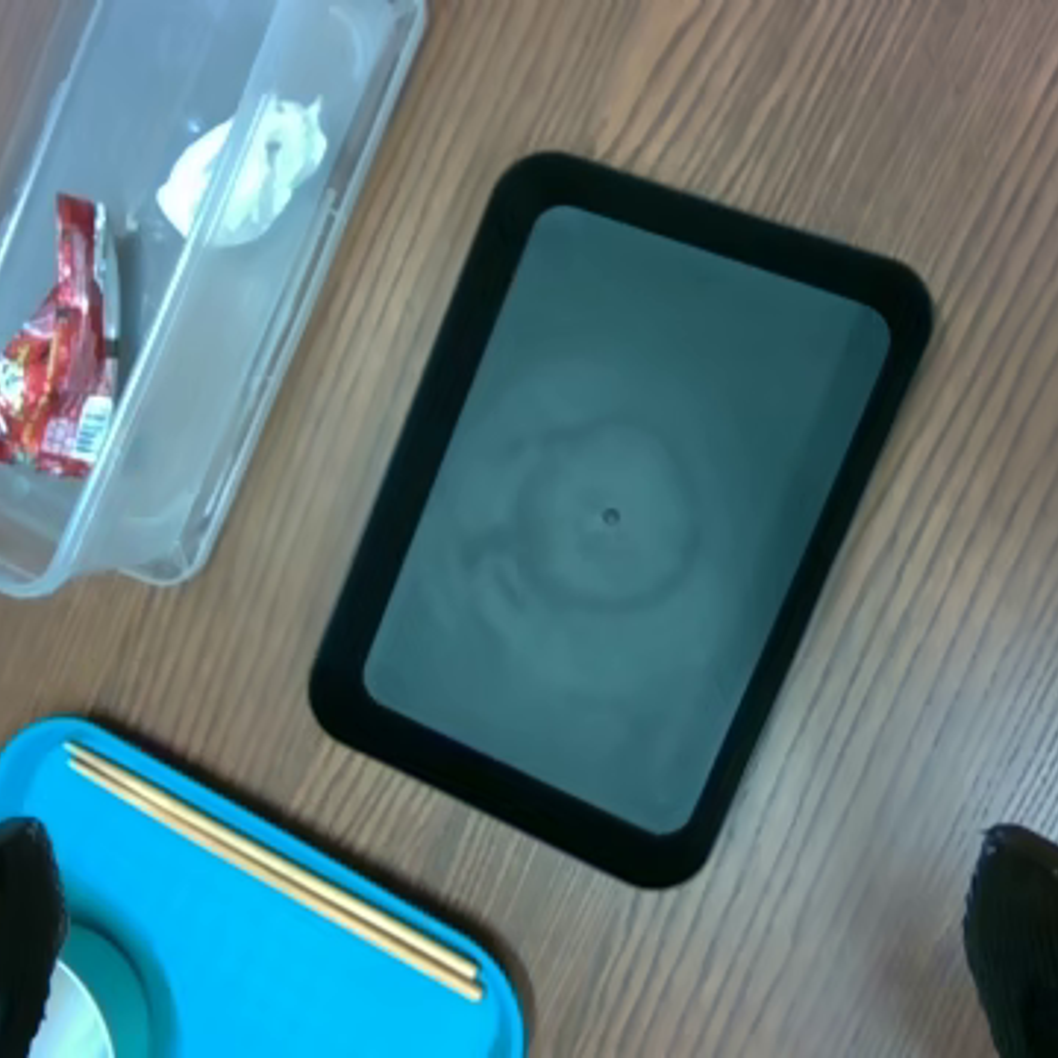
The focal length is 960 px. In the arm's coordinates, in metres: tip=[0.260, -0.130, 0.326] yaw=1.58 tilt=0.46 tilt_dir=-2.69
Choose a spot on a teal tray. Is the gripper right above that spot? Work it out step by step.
Teal tray: at (265, 983)
Where the gripper would land: (672, 595)
Gap right in the image: about -0.197 m
Gap up in the image: about -0.198 m
Image right, in the arm's axes = (cos(yaw), sin(yaw)) = (cos(1.58), sin(1.58)) = (-0.009, 1.000)
Image up, in the arm's axes = (-sin(yaw), cos(yaw)) = (-1.000, -0.009)
Move = gap right * image right + gap up * image up = -0.197 * (-0.009, 1.000) + (-0.198) * (-1.000, -0.009) = (0.200, -0.195) m
Goal = tip + move = (0.260, -0.130) + (0.200, -0.195) = (0.460, -0.325) m
Distance to move = sqrt(0.200^2 + (-0.195)^2) = 0.279 m
Lined up (within 0.02 m)? 0.279 >= 0.02, so no
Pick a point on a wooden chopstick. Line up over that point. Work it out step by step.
Wooden chopstick: at (286, 877)
Where the gripper would land: (672, 595)
Gap right in the image: about -0.183 m
Gap up in the image: about -0.142 m
Image right, in the arm's axes = (cos(yaw), sin(yaw)) = (cos(1.58), sin(1.58)) = (-0.009, 1.000)
Image up, in the arm's axes = (-sin(yaw), cos(yaw)) = (-1.000, -0.009)
Move = gap right * image right + gap up * image up = -0.183 * (-0.009, 1.000) + (-0.142) * (-1.000, -0.009) = (0.144, -0.182) m
Goal = tip + move = (0.260, -0.130) + (0.144, -0.182) = (0.404, -0.312) m
Distance to move = sqrt(0.144^2 + (-0.182)^2) = 0.232 m
Lined up to begin with (within 0.02 m)? 0.232 >= 0.02, so no
